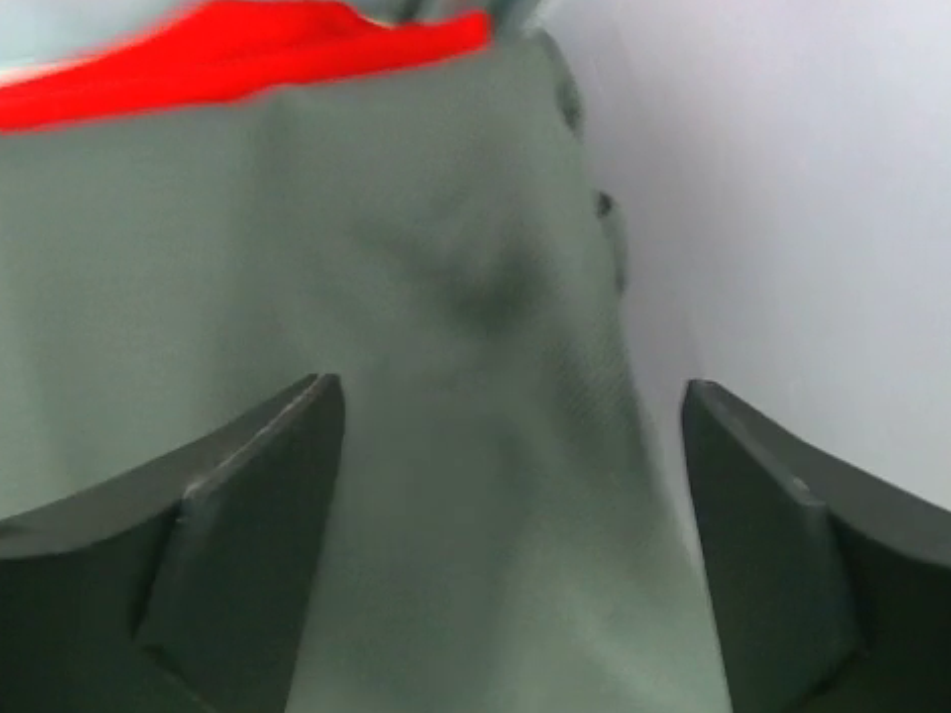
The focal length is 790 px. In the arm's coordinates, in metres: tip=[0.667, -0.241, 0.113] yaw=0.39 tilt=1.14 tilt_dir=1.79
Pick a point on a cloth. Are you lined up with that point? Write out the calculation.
Cloth: pixel (233, 47)
Where the gripper would land, going straight down: (439, 420)
Offset right in the picture ≈ -0.055 m
Offset up in the picture ≈ 0.092 m
Picture right, in the arm's axes = (cos(yaw), sin(yaw)) = (cos(0.39), sin(0.39)) = (0.925, 0.380)
Picture up, in the arm's axes = (-sin(yaw), cos(yaw)) = (-0.380, 0.925)
Move = offset right × picture right + offset up × picture up = -0.055 × (0.925, 0.380) + 0.092 × (-0.380, 0.925) = (-0.086, 0.064) m
Target = tip + move = (0.667, -0.241) + (-0.086, 0.064) = (0.581, -0.177) m
Distance to move = √((-0.086)² + 0.064²) = 0.107 m
Lined up (within 0.02 m)? 0.107 ≥ 0.02, so no
